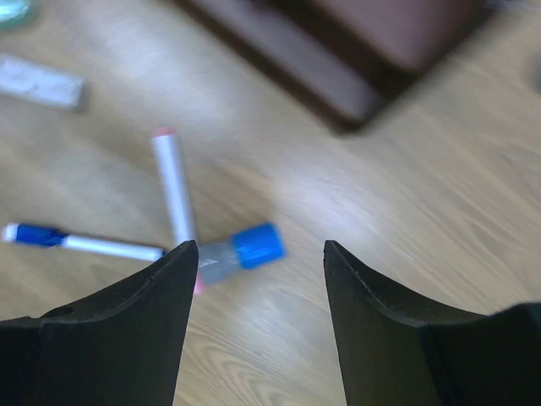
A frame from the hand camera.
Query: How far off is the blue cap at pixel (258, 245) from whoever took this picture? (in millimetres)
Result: 228 mm
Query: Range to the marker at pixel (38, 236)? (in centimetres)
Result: 22.9 cm
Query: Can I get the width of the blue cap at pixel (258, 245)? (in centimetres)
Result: 3.1 cm
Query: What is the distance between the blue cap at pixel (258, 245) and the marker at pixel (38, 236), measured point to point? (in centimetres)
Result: 15.4 cm
